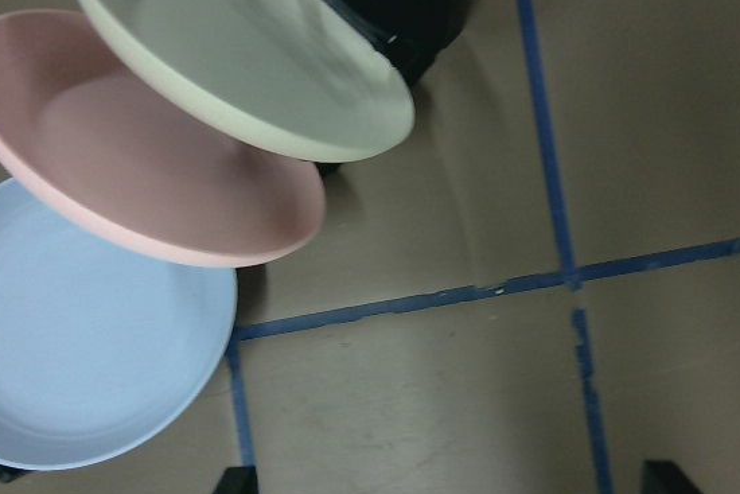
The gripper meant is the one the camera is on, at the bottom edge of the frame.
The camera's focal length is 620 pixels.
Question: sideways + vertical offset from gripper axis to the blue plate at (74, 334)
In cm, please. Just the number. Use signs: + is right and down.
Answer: -23.6, 2.7

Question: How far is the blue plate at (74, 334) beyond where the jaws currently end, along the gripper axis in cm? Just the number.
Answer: 27.3

